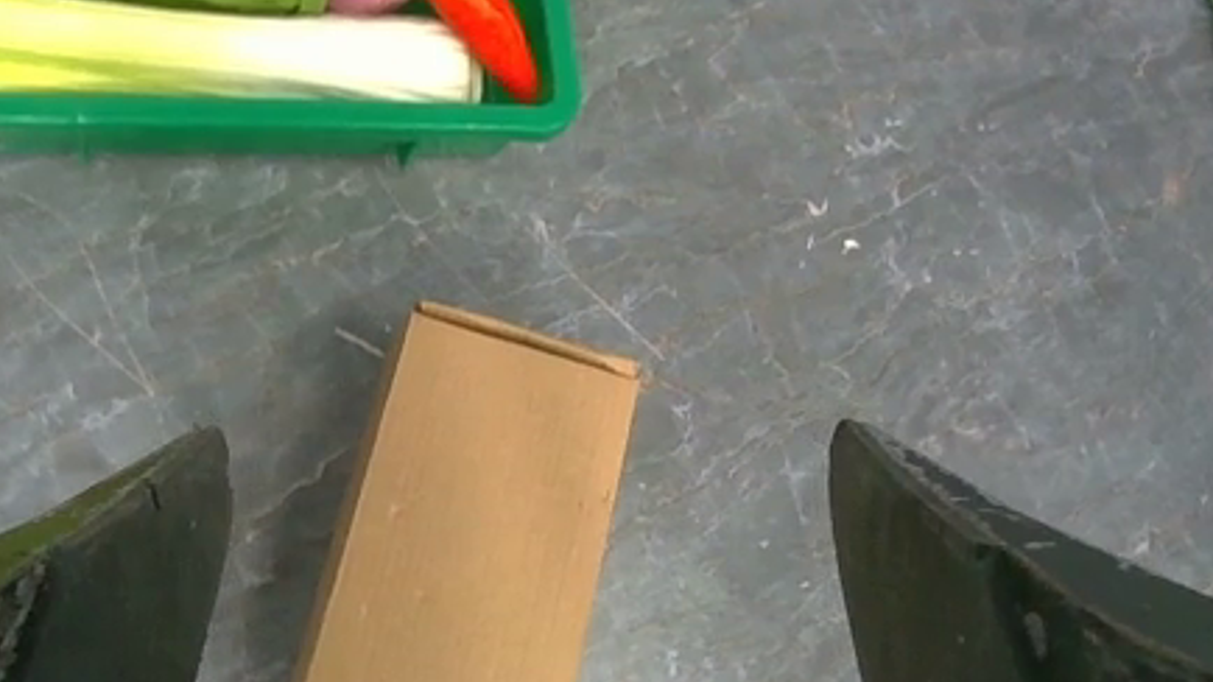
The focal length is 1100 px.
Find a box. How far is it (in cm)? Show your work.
Position in the image: (462, 577)
Edge pixels: (330, 554), (592, 612)
Apparent span = √((592 - 330)² + (612 - 554)²) = 268 px
True span ≈ 9.4 cm
Depth = focal length × true span / apparent span = 1100 × 9.4 / 268 = 38.6 cm
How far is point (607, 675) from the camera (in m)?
0.443
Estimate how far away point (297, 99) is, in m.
0.391
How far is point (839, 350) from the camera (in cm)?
52.0
